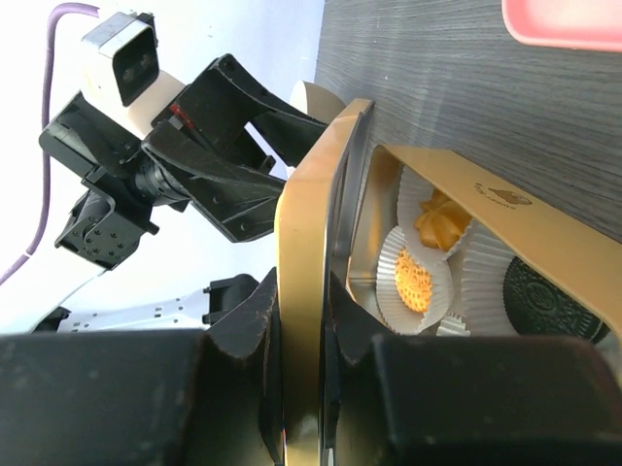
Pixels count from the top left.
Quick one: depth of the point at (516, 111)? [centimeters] Around 19.9 cm
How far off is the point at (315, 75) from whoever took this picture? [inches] Around 24.1 in
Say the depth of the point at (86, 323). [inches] Around 18.8 in
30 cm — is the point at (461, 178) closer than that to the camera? Yes
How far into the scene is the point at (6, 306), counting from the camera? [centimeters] Around 39.9 cm
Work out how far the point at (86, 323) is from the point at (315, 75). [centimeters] Around 48.9 cm
